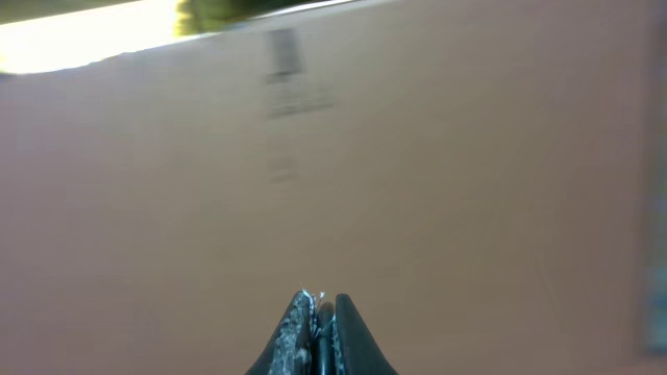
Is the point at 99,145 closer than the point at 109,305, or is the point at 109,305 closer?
the point at 99,145

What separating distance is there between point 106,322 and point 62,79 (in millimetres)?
410

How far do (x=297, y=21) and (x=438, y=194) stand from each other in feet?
1.17

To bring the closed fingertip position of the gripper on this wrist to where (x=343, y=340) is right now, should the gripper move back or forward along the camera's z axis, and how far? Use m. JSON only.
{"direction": "back", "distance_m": 0.029}

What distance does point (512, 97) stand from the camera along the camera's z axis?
54.3 centimetres

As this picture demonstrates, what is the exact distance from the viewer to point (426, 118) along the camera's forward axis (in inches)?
21.39

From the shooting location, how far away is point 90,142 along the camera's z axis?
0.52 meters

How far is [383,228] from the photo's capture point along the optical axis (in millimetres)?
581

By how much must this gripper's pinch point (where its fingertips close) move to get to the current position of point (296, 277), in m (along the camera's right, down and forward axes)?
(-0.060, 0.126, 0.498)

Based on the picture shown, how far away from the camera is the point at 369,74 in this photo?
20.64 inches

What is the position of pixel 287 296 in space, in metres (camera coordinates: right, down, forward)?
(-0.077, 0.196, 0.599)

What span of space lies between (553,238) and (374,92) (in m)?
0.42

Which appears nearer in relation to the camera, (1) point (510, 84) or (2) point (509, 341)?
(1) point (510, 84)

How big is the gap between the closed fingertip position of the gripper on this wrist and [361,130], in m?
0.47

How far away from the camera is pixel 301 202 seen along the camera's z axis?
563 millimetres

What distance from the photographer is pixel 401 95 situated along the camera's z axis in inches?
21.00

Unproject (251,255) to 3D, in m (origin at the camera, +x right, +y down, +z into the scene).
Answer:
(-0.135, 0.119, 0.578)

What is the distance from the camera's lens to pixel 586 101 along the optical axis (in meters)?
0.55

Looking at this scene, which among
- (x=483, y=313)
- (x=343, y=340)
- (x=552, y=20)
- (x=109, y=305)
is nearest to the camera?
(x=343, y=340)

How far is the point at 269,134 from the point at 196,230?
20.3 cm

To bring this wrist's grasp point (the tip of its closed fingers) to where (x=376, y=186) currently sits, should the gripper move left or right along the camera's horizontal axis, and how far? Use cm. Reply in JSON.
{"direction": "right", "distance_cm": 7.7}

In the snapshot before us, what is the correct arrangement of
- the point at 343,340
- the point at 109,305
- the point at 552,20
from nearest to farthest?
the point at 343,340
the point at 552,20
the point at 109,305

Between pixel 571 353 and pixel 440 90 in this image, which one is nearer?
pixel 440 90

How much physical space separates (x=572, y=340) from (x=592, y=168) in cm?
34.4

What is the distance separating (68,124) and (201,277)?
0.32 metres

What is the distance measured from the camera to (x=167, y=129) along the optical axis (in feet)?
1.73

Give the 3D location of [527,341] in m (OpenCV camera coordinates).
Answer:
(0.384, 0.302, 0.652)
